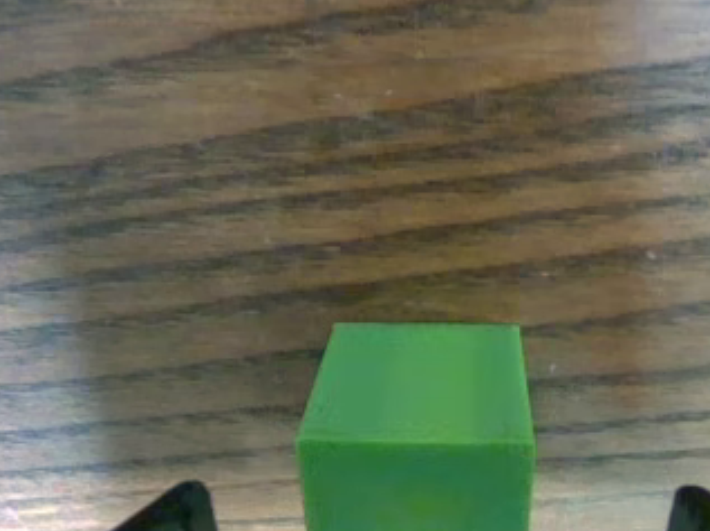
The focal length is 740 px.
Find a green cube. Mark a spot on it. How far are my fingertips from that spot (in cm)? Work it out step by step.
Where the fingertips would meet: at (447, 520), depth ≈ 9.9 cm
Green cube: at (415, 433), depth ≈ 8.1 cm
Forward = object depth - fingertip depth = 8.1 - 9.9 = -1.8 cm
Right of the fingertips ≈ -0.4 cm
Down from the fingertips ≈ -1.5 cm
Straight-line distance = sqrt(forward^2 + right^2 + down^2) = sqrt((-1.8)^2 + (-0.4)^2 + (-1.5)^2) = 2.4 cm
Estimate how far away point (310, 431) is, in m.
0.081
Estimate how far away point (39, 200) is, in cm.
9.5
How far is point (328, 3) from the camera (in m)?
0.083
